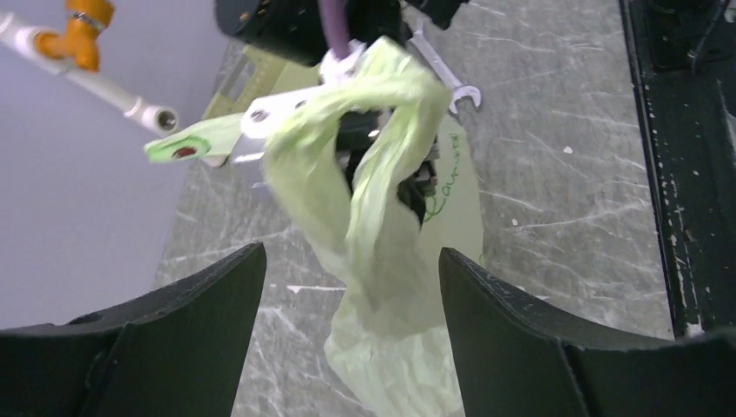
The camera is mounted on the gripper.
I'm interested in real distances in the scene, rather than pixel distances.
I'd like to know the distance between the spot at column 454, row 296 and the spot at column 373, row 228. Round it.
4 cm
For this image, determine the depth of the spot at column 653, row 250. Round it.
37 cm
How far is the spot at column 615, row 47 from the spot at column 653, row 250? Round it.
26 cm
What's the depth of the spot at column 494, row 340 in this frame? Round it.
9 cm
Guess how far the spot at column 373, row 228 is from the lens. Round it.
15 cm
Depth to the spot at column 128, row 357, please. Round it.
7 cm
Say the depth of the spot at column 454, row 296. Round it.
13 cm
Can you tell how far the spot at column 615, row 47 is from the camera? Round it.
46 cm
